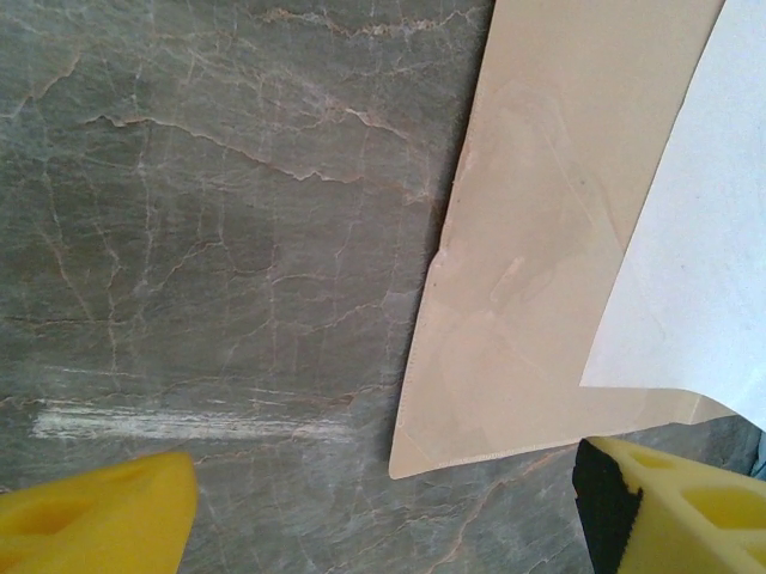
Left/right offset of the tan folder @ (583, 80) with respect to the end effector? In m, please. 0.080 m right.
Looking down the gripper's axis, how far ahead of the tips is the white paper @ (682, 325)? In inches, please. Approx. 7.2 in.
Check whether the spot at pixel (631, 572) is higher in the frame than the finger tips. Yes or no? No.
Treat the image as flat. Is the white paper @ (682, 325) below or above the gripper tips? Above.
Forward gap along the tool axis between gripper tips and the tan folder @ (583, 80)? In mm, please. Approx. 138 mm.
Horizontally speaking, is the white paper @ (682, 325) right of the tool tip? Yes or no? Yes.
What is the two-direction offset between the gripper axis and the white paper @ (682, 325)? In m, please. 0.185 m right and 0.075 m down.
